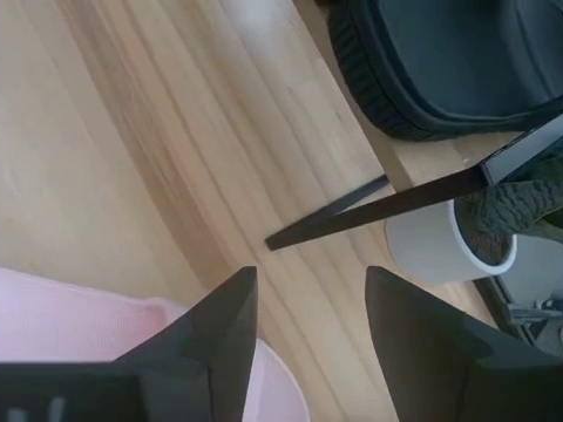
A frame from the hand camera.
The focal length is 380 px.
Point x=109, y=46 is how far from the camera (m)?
approximately 0.283 meters
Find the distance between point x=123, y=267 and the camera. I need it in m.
approximately 0.242 meters
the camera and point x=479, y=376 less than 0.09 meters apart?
yes
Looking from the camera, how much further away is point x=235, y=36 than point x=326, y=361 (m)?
approximately 0.052 meters
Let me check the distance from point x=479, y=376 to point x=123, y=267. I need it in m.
approximately 0.227 meters
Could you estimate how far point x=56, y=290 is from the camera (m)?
approximately 0.220 meters
